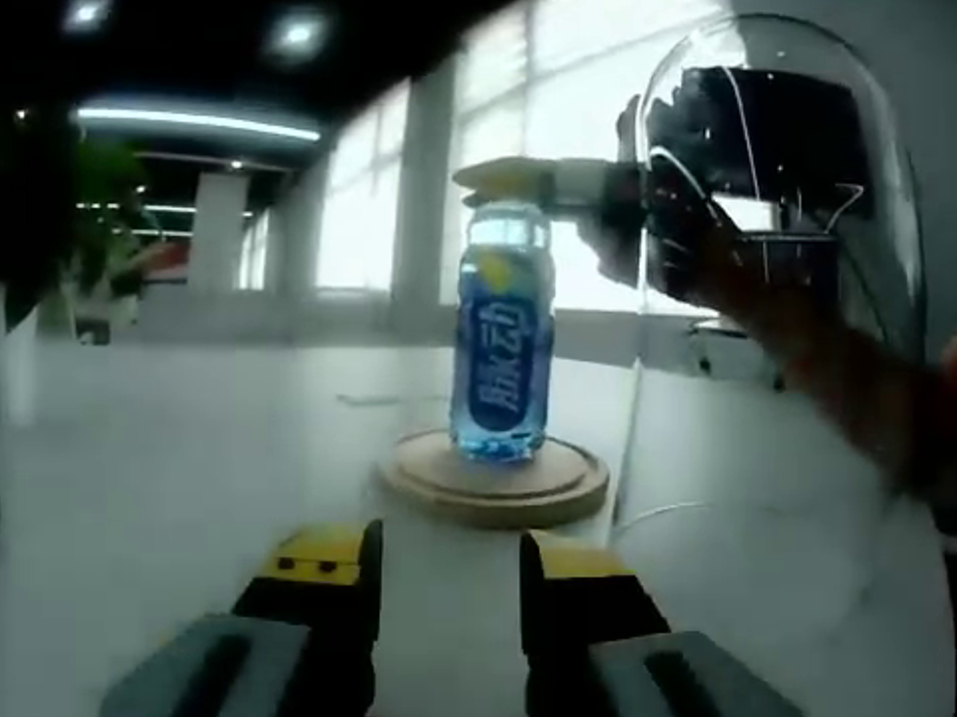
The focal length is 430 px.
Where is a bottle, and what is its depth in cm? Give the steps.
Location: (506, 266)
Opposite edges: (457, 328), (551, 334)
Size in pixels = sqrt((551 - 457)**2 + (334 - 328)**2) = 94 px
True size ~ 6.6 cm
Distance = focal length * true size / size in pixels = 430 * 6.6 / 94 = 30.2 cm
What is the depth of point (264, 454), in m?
0.343
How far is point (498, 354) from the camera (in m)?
0.284
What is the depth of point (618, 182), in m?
0.254
